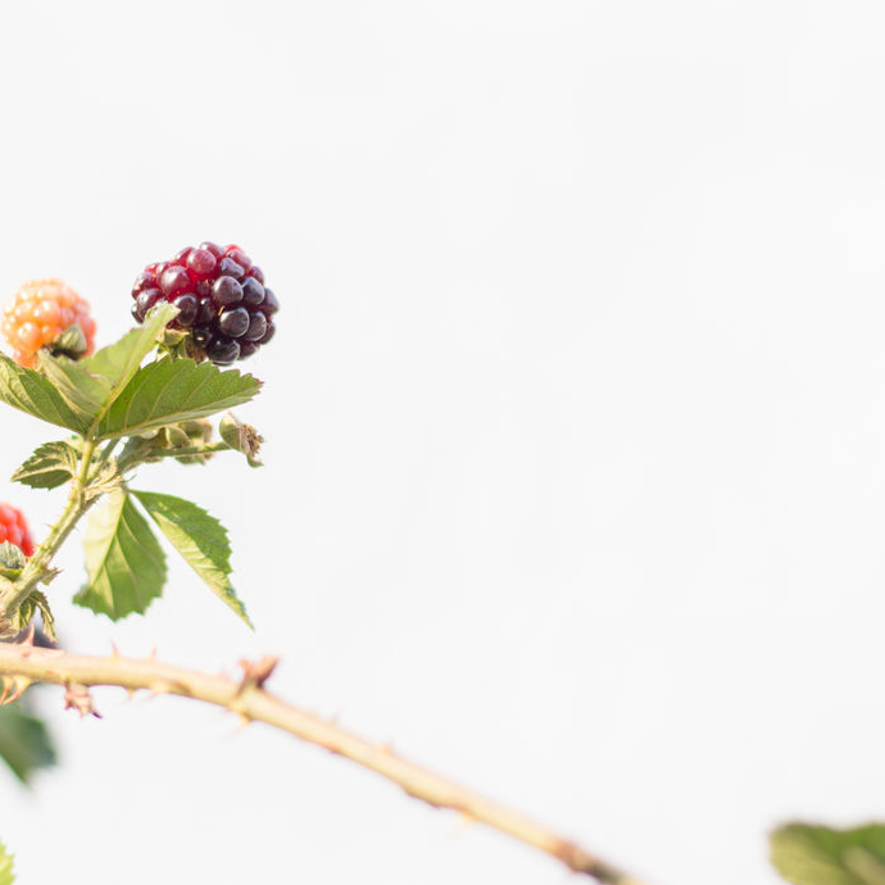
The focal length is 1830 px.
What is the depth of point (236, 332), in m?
0.237
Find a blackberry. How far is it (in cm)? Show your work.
Pixel: (210, 300)
Opposite edges: (145, 269), (275, 332)
Span in the image = √((275 − 145)² + (332 − 269)²) = 144 px
Physical span ≈ 1.9 cm
Distance from the camera = focal length × physical span / span in the image = 1830 × 1.9 / 144 = 24.1 cm
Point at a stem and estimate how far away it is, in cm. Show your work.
Pixel: (54, 532)
Opposite edges: (8, 615), (112, 441)
Span in the image = √((112 − 8)² + (615 − 441)²) = 203 px
Physical span ≈ 2.4 cm
Distance from the camera = focal length × physical span / span in the image = 1830 × 2.4 / 203 = 21.6 cm
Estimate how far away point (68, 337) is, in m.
0.236
